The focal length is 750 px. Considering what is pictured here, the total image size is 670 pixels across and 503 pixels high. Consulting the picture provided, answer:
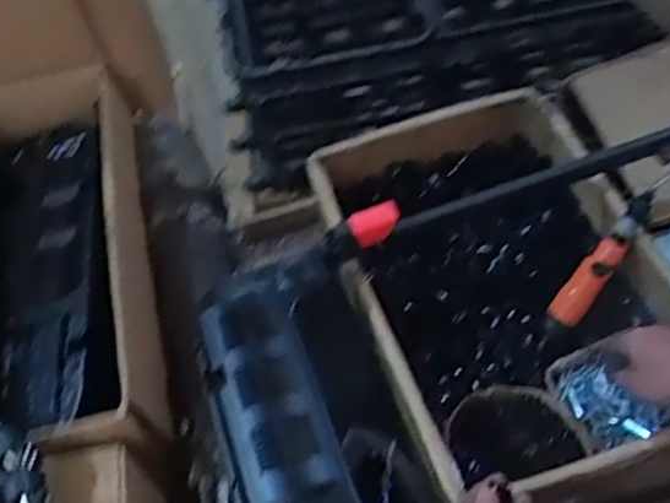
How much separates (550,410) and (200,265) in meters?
0.447

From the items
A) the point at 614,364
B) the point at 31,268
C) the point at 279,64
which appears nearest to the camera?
the point at 614,364

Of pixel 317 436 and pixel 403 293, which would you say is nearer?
pixel 317 436

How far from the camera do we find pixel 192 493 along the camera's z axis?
77.8 centimetres

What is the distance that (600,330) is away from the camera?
90.9 centimetres

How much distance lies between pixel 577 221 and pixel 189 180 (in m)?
0.523

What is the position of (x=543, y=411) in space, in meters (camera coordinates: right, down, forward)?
(0.241, 0.186, 0.877)

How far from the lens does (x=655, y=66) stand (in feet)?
3.408

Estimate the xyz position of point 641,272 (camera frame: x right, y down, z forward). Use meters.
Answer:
(0.354, 0.025, 0.876)

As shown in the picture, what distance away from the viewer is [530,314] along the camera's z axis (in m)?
0.955

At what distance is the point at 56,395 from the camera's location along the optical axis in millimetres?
812

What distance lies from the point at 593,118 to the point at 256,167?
3.392ft

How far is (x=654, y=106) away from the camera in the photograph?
1.157 metres

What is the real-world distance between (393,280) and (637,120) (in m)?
0.504

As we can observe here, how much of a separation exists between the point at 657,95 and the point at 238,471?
0.828 meters

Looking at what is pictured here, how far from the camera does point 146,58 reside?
4.312 ft

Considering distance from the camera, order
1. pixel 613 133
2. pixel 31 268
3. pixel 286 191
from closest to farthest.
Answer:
1. pixel 31 268
2. pixel 613 133
3. pixel 286 191

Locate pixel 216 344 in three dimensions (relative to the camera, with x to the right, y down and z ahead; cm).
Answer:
(-12.8, 10.0, 80.7)

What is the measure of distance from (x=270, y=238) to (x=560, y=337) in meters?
0.522

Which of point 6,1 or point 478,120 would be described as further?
point 478,120

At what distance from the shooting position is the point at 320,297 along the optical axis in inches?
37.80

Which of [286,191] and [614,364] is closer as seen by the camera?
[614,364]

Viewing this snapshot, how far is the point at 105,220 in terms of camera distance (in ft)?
2.941
